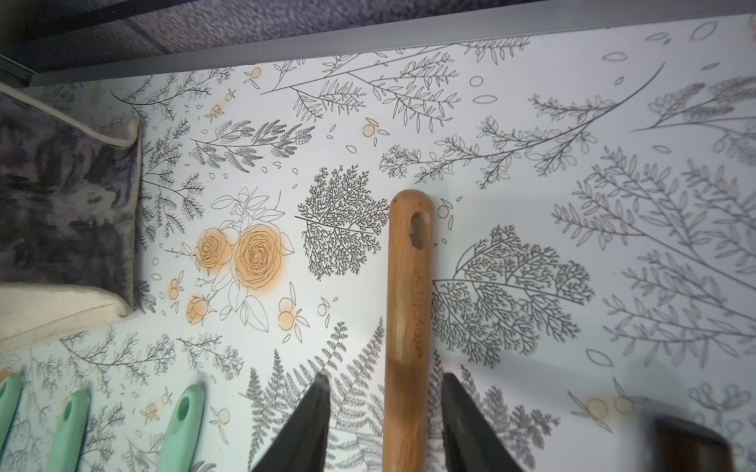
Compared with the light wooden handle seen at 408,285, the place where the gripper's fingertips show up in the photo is lower.
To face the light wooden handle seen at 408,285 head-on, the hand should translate 11 mm right and 20 mm up.
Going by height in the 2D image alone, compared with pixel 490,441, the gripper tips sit higher.
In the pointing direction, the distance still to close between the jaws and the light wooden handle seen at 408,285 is 31 mm.
